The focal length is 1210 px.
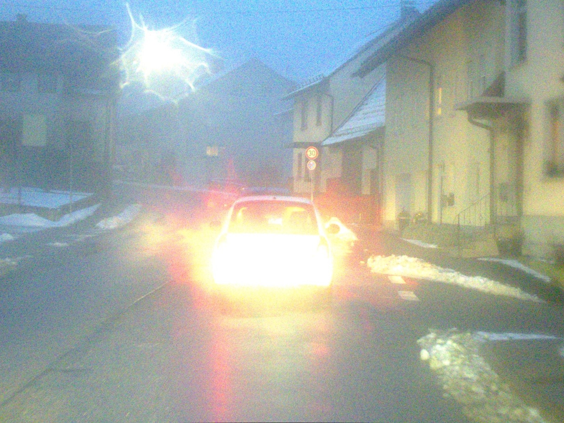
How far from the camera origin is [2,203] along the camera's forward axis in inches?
1510

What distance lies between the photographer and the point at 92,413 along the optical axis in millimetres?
8214

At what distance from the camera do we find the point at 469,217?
3360 centimetres

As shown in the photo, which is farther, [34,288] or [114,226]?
[114,226]

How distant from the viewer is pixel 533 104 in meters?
26.9

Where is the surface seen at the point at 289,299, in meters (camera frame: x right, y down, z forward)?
(0.10, 1.08, 15.04)

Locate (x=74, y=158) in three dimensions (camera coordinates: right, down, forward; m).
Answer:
(-9.86, -2.50, 57.36)

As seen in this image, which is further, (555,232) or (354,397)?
(555,232)

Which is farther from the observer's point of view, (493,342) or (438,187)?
(438,187)

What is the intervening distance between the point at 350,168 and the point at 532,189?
93.7 feet

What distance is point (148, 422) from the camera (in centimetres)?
791

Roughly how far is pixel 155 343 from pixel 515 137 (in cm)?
1842

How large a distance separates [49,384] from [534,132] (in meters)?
19.4

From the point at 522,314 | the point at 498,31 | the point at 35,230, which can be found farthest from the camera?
the point at 35,230

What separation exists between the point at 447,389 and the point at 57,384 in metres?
3.02

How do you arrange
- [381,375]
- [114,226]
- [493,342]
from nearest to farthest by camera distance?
[381,375] → [493,342] → [114,226]

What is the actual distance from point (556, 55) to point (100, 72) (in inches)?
1754

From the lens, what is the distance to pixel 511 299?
68.3 feet

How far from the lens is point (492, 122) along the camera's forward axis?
3098 centimetres

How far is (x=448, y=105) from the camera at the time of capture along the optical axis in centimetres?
3694

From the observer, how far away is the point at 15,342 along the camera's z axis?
11823mm

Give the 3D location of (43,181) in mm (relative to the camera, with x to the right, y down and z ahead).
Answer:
(-11234, -1400, 56818)

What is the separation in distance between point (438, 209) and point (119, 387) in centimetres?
3150
